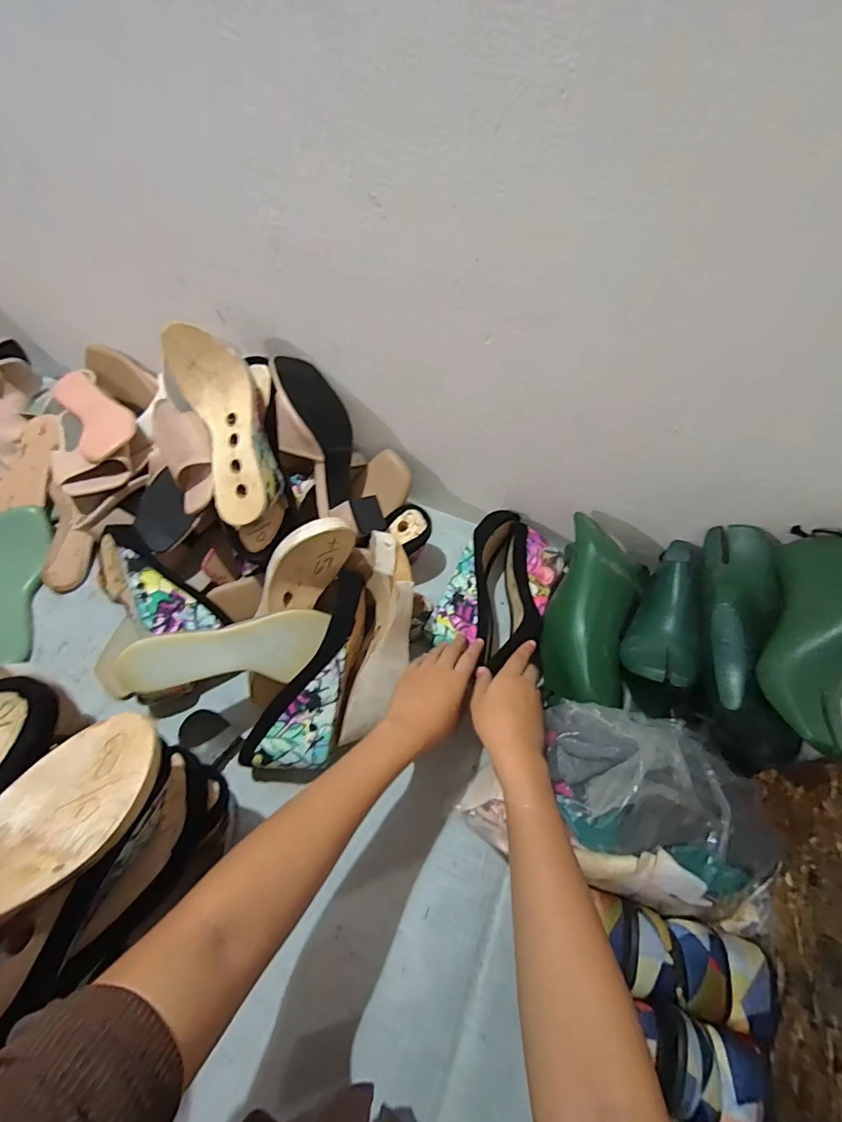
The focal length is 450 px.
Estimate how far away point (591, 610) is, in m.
0.491
